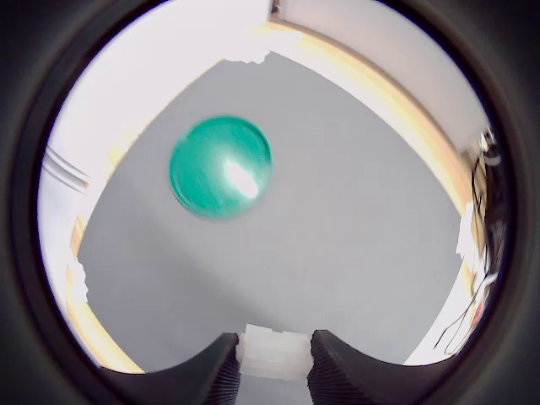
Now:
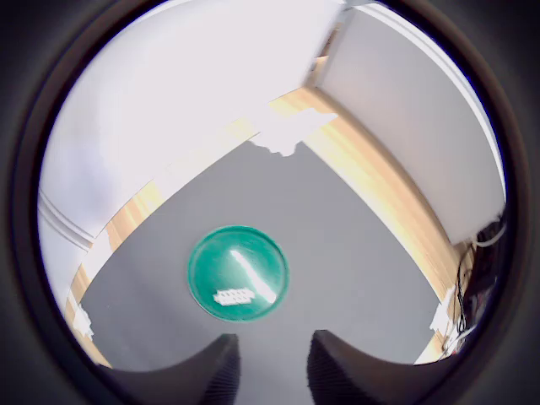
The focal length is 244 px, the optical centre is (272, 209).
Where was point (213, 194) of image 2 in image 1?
[194, 103]
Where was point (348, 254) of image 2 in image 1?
[337, 136]
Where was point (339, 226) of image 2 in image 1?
[322, 111]
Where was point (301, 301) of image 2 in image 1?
[290, 186]
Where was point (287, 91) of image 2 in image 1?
[258, 26]
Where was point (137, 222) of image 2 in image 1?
[128, 147]
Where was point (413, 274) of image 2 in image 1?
[420, 167]
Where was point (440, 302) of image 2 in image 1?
[460, 213]
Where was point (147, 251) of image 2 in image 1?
[135, 168]
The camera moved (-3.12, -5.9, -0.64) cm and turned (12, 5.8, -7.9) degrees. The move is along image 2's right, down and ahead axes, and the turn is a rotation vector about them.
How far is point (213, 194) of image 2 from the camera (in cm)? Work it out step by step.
Match in image 1: (194, 103)
Lens distortion: too large to triangulate
Estimated depth ≈ 21.7 cm
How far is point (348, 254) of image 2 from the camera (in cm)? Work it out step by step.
Match in image 1: (337, 136)
Lens distortion: too large to triangulate
Estimated depth ≈ 22.0 cm
